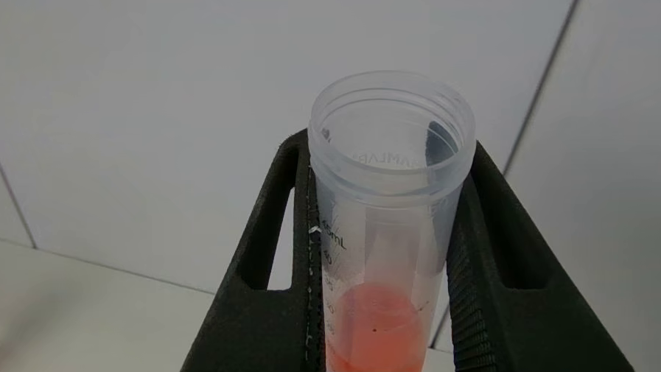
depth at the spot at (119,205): 410 millimeters
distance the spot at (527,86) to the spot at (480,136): 41 millimeters
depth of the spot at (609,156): 278 millimeters
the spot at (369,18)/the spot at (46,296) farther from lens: the spot at (46,296)
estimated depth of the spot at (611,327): 371 millimeters
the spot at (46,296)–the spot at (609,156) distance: 473 millimeters
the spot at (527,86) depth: 262 millimeters
